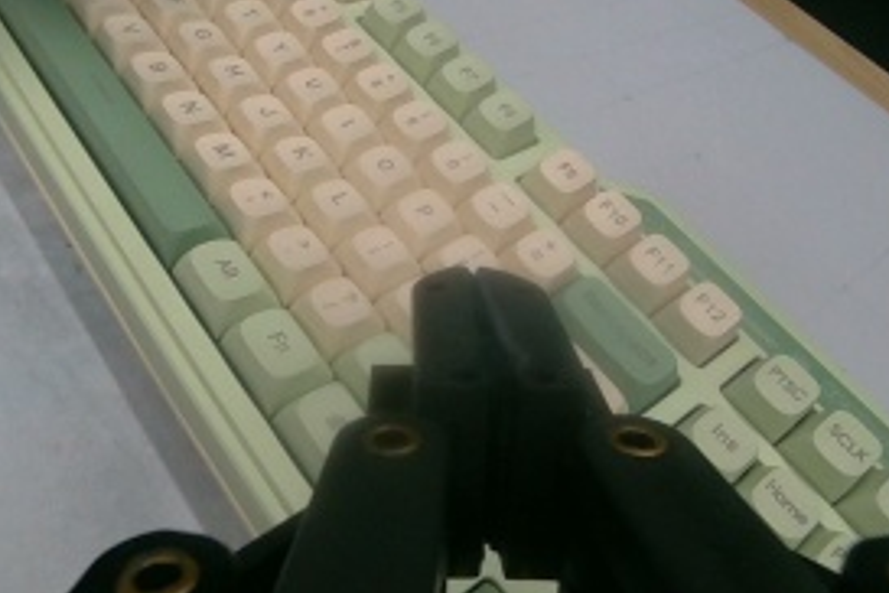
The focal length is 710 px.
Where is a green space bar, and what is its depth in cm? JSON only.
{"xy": [144, 174], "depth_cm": 18.1}
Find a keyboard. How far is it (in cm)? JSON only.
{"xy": [288, 154], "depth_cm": 19.5}
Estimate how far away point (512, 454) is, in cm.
8.1
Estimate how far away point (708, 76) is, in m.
0.346
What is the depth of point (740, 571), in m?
0.055
